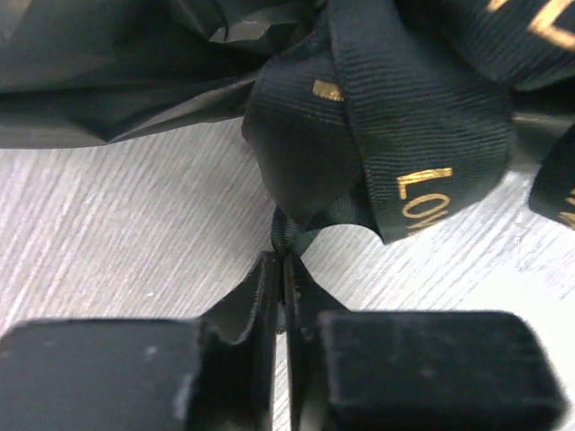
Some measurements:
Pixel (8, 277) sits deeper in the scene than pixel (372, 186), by 3.8 in.
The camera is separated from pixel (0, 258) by 6.2 in.
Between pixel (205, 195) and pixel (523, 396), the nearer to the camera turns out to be pixel (523, 396).
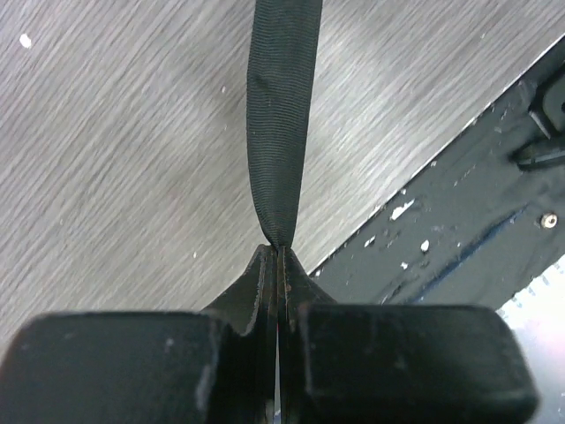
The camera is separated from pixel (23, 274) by 7.8 in.
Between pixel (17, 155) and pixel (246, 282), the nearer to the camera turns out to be pixel (246, 282).
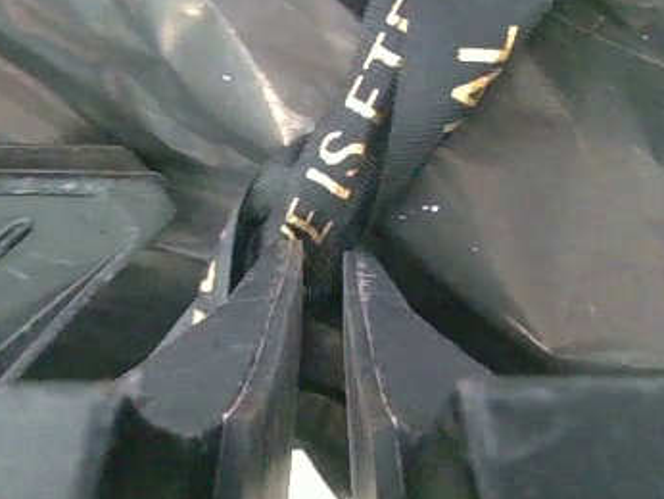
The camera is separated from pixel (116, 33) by 7.0 in.
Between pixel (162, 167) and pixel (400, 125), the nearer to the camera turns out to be pixel (400, 125).
